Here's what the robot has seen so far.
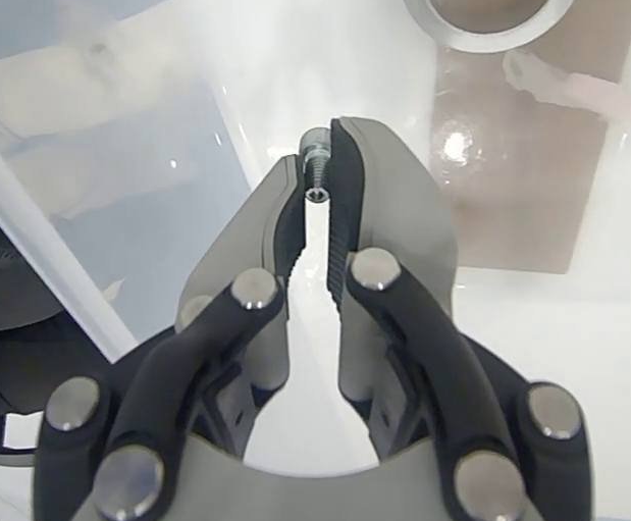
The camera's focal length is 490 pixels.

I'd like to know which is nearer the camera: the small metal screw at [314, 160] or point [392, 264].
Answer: Point [392, 264].
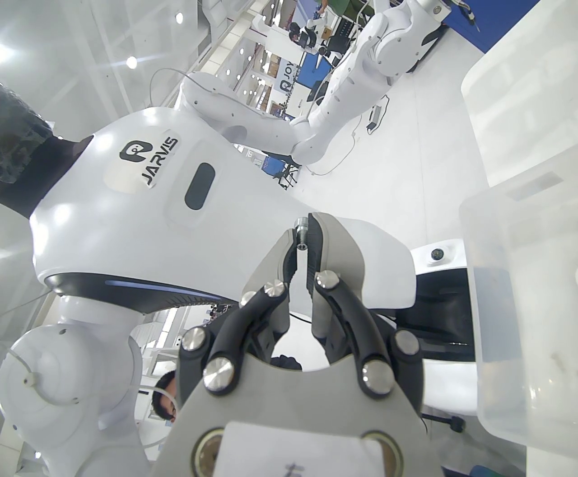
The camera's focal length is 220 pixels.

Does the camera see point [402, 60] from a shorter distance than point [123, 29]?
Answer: Yes.
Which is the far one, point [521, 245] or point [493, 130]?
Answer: Point [493, 130].
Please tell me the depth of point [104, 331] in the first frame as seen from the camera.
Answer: 141 mm.
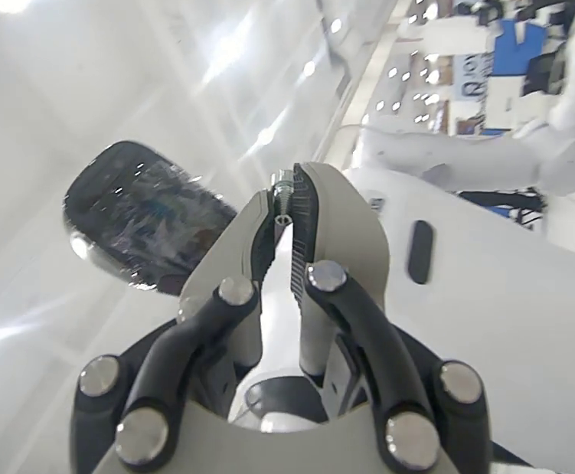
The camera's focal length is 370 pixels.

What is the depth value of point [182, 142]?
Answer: 4385 mm.
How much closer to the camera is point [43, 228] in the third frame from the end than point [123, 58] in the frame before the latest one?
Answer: 3223 mm.
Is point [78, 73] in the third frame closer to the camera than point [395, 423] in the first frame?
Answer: No.
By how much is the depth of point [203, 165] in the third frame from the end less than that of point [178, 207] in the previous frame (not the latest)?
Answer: 48 mm.
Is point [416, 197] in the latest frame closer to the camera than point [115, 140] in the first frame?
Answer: No.
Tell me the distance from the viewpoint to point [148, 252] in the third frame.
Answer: 439 mm.
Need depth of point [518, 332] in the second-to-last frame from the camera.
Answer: 283 mm.
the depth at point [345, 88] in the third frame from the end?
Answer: 172 mm.
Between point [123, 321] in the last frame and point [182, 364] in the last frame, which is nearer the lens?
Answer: Point [182, 364] in the last frame.
